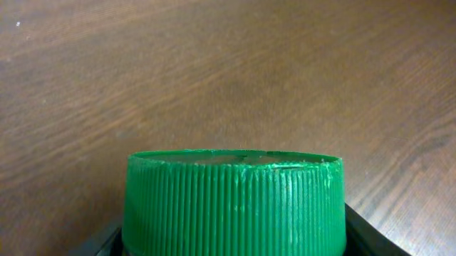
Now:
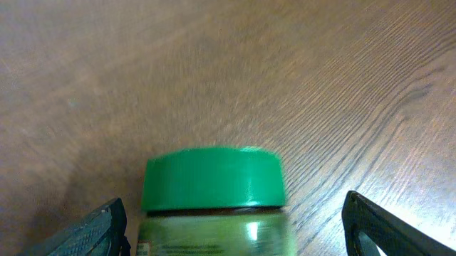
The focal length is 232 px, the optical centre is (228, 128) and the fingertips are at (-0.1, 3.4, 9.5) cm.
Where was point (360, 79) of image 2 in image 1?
[378, 126]
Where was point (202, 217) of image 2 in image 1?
out of view
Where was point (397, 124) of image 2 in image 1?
[415, 172]
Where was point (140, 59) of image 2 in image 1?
[179, 99]
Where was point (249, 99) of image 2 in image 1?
[273, 140]
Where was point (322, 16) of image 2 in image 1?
[342, 65]
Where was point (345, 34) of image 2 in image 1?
[364, 83]
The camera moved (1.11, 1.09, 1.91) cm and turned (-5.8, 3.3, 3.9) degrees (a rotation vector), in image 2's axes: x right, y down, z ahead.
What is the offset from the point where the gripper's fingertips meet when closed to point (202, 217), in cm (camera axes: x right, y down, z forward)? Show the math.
Match in image 1: out of view, so can't triangulate
Depth ≈ 7.6 cm
Right of the camera = (x − centre x) × depth ÷ focal length = (202 − 228) × 7.6 ÷ 232 = -0.9 cm
Down from the camera = (y − centre y) × depth ÷ focal length = (217 − 128) × 7.6 ÷ 232 = 2.9 cm
From the fingertips = (right, down, depth) − fingertips = (-0.9, 2.9, 7.6) − (-0.1, 3.4, 9.5) = (-0.8, -0.5, -1.9) cm
Between the fingers? maybe
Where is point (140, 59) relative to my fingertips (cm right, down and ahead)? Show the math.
Match in image 1: (179, 99)
Lens distortion: small
Without the rotation = (179, 99) rotated by (5.8, -3.3, -3.9) degrees = (161, 78)
Shift in x = 161 − 140 = 21 px
Pixels from centre = 161 − 228 = -67 px
Depth = (focal length × move right − pixels from centre × move ahead) ÷ shift = (232 × 1.11 − (-67) × 1.91) ÷ 21 = (257.52 − (-127.97)) ÷ 21 = 385.49 ÷ 21 = 18.4 cm
Right of the camera = (x − centre x) × depth ÷ focal length = (140 − 228) × 18.4 ÷ 232 = -7.0 cm
Down from the camera = (y − centre y) × depth ÷ focal length = (59 − 128) × 18.4 ÷ 232 = -5.5 cm
From the fingertips = (right, down, depth) − fingertips = (-7.0, -5.5, 18.4) − (-0.1, 3.4, 9.5) = (-6.9, -8.9, 8.9) cm
Between the fingers? no
